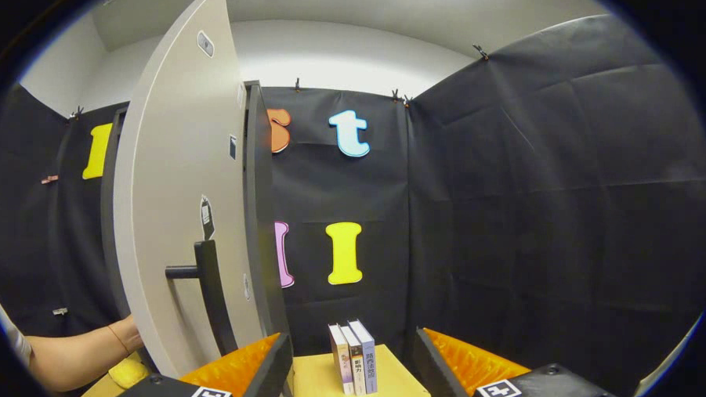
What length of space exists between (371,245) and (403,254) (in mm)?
161

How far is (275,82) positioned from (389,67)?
66.3 centimetres

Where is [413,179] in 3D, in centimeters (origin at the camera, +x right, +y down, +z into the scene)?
(26.8, -9.8, 109.1)

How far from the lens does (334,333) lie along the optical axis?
579 mm

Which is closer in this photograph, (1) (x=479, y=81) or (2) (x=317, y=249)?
(1) (x=479, y=81)

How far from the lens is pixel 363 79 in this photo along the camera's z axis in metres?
1.185

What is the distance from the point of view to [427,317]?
0.900 meters

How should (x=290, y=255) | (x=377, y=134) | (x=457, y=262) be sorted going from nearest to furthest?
(x=457, y=262), (x=290, y=255), (x=377, y=134)

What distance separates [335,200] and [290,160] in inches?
10.32

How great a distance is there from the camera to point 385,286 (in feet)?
3.388

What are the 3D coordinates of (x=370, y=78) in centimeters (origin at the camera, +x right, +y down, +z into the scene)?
(9.4, -73.0, 120.1)

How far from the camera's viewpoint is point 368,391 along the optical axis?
48.7 centimetres

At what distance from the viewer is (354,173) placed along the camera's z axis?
3.442 ft

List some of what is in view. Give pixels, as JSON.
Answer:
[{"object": "open door", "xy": [182, 193]}]

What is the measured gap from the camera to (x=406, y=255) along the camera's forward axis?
107.6cm

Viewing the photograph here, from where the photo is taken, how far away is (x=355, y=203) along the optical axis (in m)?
1.035

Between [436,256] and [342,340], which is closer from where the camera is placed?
[342,340]

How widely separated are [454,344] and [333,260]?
0.917 meters
